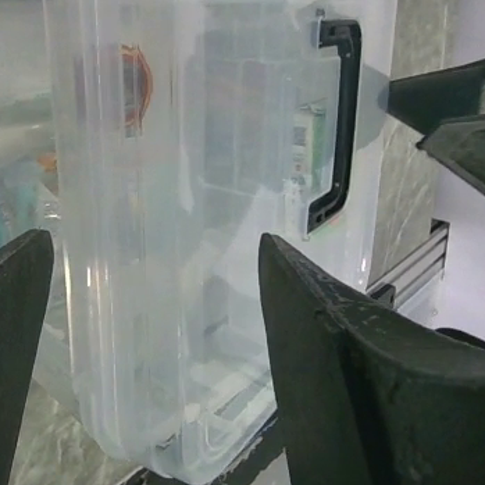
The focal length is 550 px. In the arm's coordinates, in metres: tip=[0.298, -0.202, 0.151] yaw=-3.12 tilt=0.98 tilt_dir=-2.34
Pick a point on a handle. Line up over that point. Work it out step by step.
Handle: pixel (342, 35)
Where the gripper would land: (132, 230)
Offset right in the picture ≈ 0.108 m
Offset up in the picture ≈ 0.058 m
Picture right, in the arm's axes = (cos(yaw), sin(yaw)) = (cos(-3.12), sin(-3.12)) = (-1.000, -0.022)
Picture up, in the arm's axes = (-sin(yaw), cos(yaw)) = (0.022, -1.000)
Move = offset right × picture right + offset up × picture up = 0.108 × (-1.000, -0.022) + 0.058 × (0.022, -1.000) = (-0.107, -0.060) m
Goal = tip + move = (0.298, -0.202) + (-0.107, -0.060) = (0.191, -0.262) m
Distance to move = √((-0.107)² + (-0.060)²) = 0.123 m
Lined up already (within 0.02 m)? 0.123 ≥ 0.02, so no
